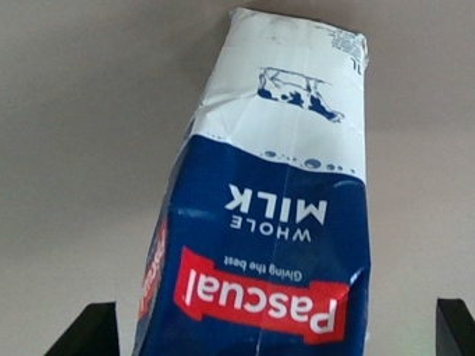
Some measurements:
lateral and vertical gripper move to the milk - 0.4 cm to the left, then 1.3 cm up
